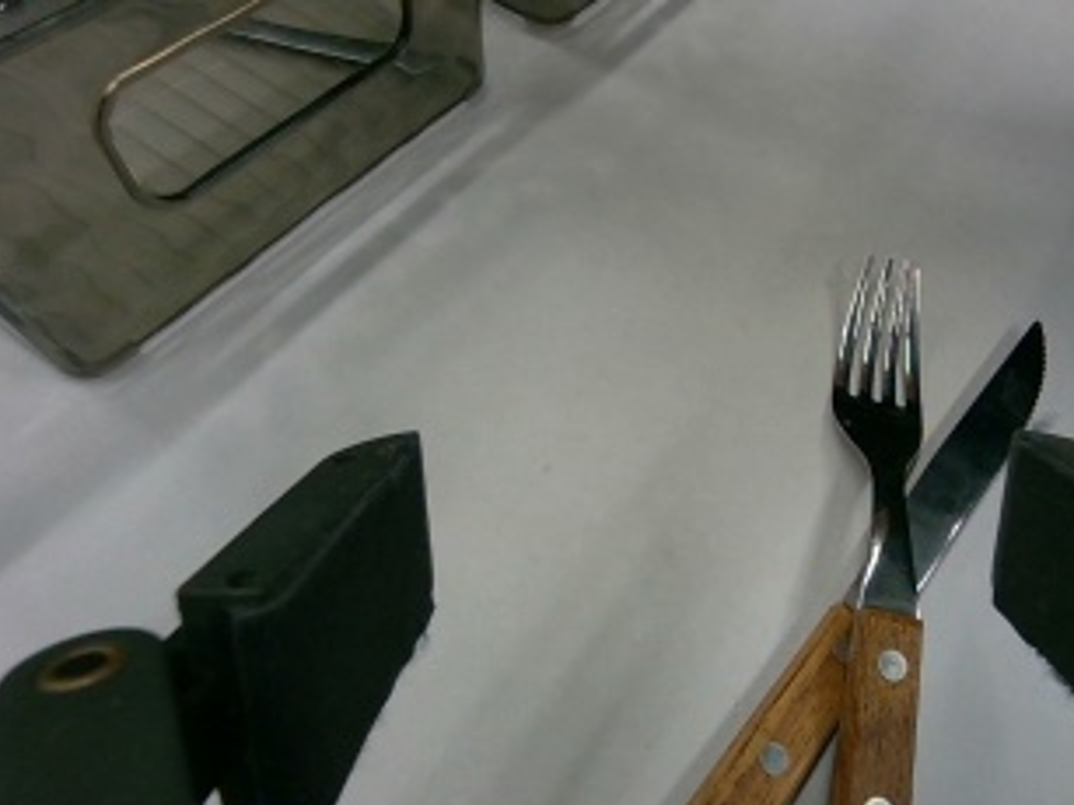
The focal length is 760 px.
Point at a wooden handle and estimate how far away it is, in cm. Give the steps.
Position in the image: (739, 803)
Endpoints: (752, 719), (815, 764)
Apparent size = sqrt((815 - 752)**2 + (764 - 719)**2) = 77 px
True size ~ 1.4 cm
Depth = focal length * true size / apparent size = 760 * 1.4 / 77 = 13.8 cm
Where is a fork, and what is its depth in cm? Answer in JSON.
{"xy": [879, 365], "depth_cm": 20.8}
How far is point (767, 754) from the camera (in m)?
0.147
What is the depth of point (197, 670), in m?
0.063
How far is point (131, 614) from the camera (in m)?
0.156
